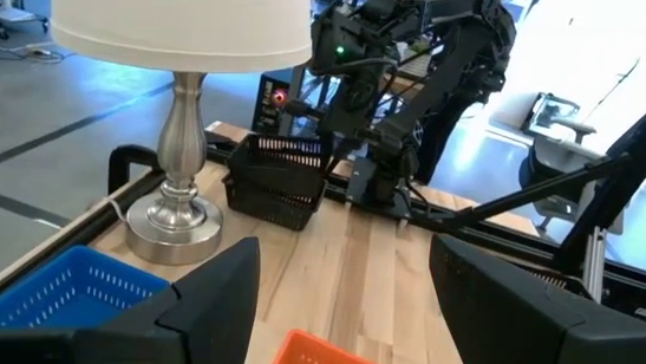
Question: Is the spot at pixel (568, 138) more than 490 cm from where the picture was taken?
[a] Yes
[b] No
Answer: b

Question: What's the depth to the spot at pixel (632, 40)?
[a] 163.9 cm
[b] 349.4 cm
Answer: b

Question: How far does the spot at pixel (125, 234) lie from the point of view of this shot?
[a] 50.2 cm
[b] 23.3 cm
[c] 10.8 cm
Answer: a

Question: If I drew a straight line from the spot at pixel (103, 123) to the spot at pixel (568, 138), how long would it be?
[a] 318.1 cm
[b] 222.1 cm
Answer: a

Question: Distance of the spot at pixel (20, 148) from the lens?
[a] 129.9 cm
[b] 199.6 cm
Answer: b

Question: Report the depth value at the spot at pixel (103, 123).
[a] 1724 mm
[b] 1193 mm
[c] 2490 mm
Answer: c

